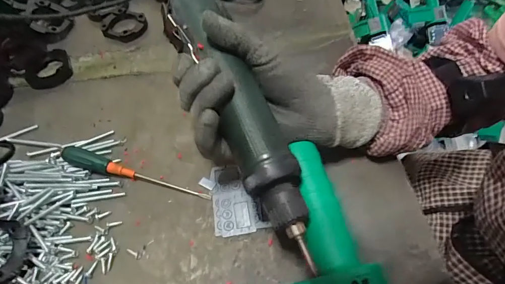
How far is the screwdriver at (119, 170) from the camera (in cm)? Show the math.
Edge pixels: (61, 150), (210, 199)
True size across the view ≈ 14.7 cm
Apparent size = √((210 − 61)² + (199 − 150)²) = 157 px
Focal length ≈ 340 px
Distance = focal length × true size / apparent size = 340 × 14.7 / 157 = 31.8 cm
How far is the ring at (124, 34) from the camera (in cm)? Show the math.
Edge pixels: (102, 33), (147, 22)
True size across the view ≈ 6.2 cm
Apparent size = √((147 − 102)² + (33 − 22)²) = 46 px
Distance = focal length × true size / apparent size = 340 × 6.2 / 46 = 45.8 cm
